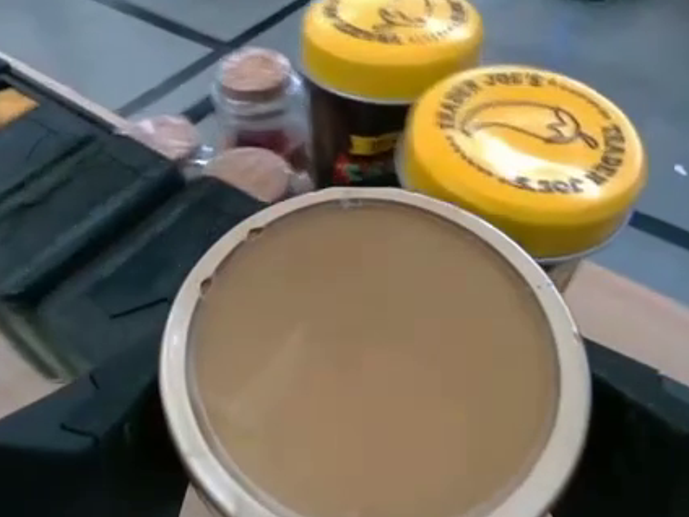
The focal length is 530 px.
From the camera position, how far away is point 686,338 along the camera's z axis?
0.205 meters

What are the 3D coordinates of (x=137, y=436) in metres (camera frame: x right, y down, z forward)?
(-0.027, 0.023, 0.068)

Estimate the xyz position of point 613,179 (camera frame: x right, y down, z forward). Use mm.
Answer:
(53, -16, 107)

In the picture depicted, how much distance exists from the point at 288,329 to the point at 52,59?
7.886 ft

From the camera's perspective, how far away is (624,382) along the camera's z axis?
0.243 ft

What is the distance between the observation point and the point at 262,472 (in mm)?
66

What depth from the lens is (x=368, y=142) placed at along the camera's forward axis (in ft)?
0.484

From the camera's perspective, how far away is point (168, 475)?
0.078 m

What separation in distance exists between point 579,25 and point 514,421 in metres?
2.461

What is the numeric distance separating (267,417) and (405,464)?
0.061ft

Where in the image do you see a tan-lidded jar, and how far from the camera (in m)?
[376,363], 0.076 m

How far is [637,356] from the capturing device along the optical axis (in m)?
0.201

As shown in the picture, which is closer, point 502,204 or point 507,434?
point 507,434

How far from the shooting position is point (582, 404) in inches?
2.74

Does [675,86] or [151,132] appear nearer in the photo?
[151,132]

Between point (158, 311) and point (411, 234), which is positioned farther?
point (158, 311)

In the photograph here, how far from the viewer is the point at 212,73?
1950 mm

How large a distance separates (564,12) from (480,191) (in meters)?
2.492
